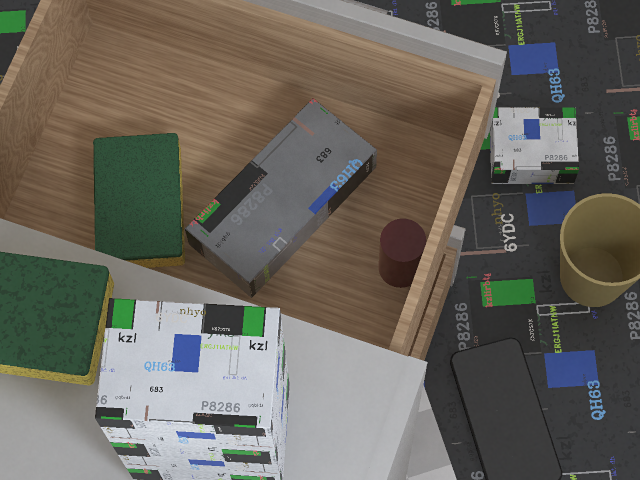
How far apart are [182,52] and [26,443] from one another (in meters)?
0.388

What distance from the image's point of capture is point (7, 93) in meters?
1.132

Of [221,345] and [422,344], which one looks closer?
[221,345]

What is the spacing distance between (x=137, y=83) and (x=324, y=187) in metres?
0.187

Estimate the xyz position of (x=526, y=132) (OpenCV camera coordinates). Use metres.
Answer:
(0.202, -0.105, 1.524)

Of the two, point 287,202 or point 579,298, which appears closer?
point 287,202

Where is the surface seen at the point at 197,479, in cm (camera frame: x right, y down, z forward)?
(-7.7, 15.0, 97.4)

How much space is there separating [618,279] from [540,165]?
0.438ft

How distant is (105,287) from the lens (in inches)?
39.66

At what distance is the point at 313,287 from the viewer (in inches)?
46.69

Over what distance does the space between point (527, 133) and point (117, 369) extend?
77.0cm

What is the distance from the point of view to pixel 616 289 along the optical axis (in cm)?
141.7

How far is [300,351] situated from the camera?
1020 millimetres

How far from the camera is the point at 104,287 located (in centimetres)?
100.6

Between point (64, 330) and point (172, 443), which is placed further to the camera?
point (64, 330)

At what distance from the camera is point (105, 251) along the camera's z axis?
1170 mm

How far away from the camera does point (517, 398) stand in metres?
1.462
